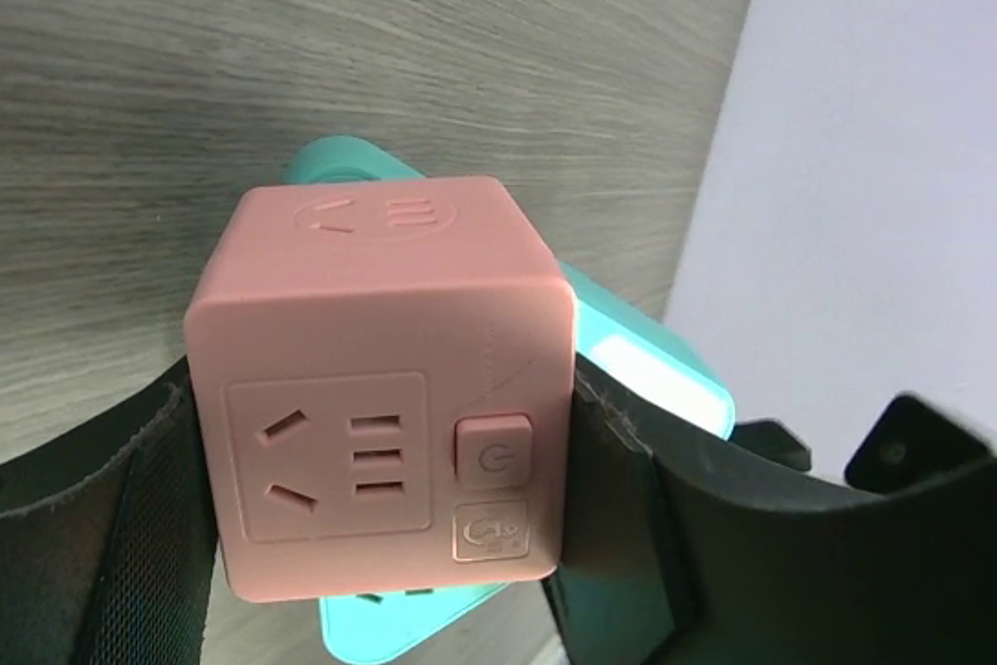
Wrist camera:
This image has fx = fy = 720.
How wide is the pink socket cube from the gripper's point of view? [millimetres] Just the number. 57
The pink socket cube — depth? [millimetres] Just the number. 106
